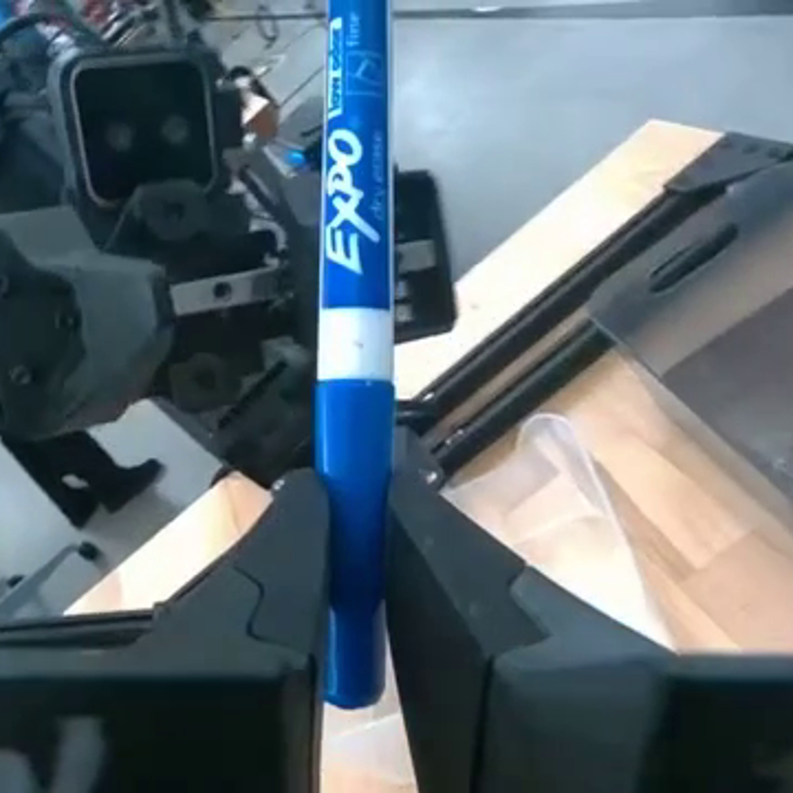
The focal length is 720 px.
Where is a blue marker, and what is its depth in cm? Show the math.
Position in the image: (360, 241)
Endpoints: (318, 354), (390, 354)
Size in pixels = 390 - 318 = 72 px
True size ~ 1.0 cm
Depth = focal length * true size / size in pixels = 720 * 1.0 / 72 = 10.0 cm
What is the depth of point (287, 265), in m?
0.228
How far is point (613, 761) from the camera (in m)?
0.044
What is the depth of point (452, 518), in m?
0.086
